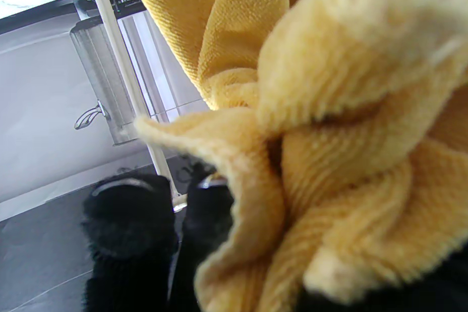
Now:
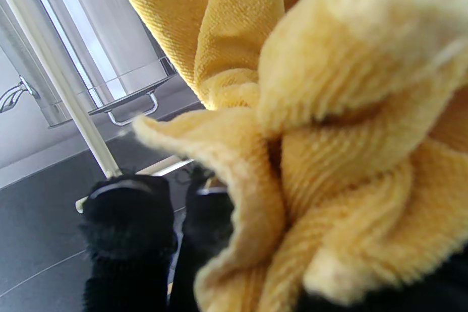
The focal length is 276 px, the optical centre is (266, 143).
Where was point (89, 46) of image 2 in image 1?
[156, 80]
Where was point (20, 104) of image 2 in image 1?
[94, 123]
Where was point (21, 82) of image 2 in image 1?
[98, 105]
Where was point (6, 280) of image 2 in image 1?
[55, 277]
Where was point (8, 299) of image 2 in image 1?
[53, 294]
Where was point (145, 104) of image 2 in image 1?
hidden
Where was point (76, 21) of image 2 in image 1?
[149, 59]
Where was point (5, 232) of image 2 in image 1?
[63, 232]
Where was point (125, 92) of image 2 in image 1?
hidden
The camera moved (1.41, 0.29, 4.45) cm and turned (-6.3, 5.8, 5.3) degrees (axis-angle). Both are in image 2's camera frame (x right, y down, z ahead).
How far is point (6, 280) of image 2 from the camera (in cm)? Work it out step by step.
Same point in image 1: (55, 277)
Lens distortion: too large to triangulate
Estimated depth ≈ 48.5 cm
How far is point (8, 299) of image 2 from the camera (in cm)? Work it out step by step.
Same point in image 1: (53, 294)
Lens distortion: too large to triangulate
Estimated depth ≈ 48.8 cm
